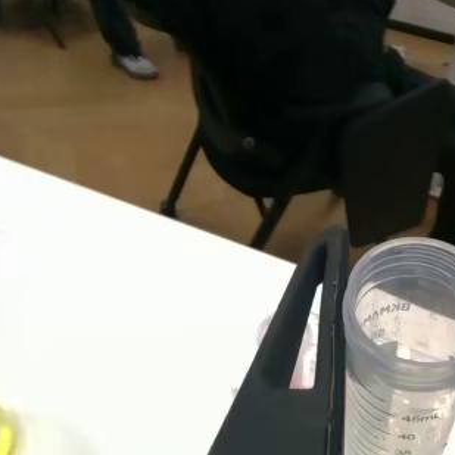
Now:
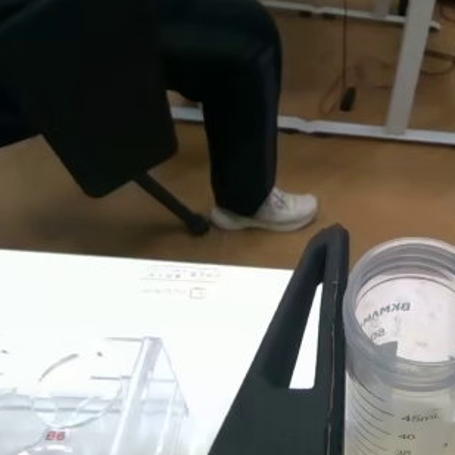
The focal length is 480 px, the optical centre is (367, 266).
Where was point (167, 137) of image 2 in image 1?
[418, 211]
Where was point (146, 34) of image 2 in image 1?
[439, 135]
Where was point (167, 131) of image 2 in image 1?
[420, 206]
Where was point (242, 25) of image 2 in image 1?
out of view
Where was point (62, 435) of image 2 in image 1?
out of view
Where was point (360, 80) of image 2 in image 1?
out of view
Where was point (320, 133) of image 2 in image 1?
out of view
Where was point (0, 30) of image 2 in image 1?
[358, 123]
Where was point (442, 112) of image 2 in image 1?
out of view
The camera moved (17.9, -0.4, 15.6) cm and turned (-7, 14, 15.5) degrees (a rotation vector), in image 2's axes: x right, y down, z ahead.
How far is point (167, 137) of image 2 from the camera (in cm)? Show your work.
Same point in image 1: (418, 211)
Lens distortion: small
Without the rotation = (418, 211) rotated by (7, -14, -15.5) degrees = (276, 154)
Shift in x = 276 - 167 = 109 px
Pixels from centre = 276 - 367 = -91 px
Depth = (focal length * move right - pixels from centre * move ahead) / shift = (480 * 17.9 - (-91) * 15.6) / 109 = (8592 - (-1419.6)) / 109 = 10011.6 / 109 = 91.8 cm
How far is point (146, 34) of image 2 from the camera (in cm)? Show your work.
Same point in image 1: (439, 135)
Lens distortion: small
Without the rotation = (439, 135) rotated by (7, -14, -15.5) degrees = (275, 70)
Shift in x = 275 - 146 = 129 px
Pixels from centre = 275 - 367 = -92 px
Depth = (focal length * move right - pixels from centre * move ahead) / shift = (480 * 17.9 - (-92) * 15.6) / 129 = (8592 - (-1435.2)) / 129 = 10027.2 / 129 = 77.7 cm
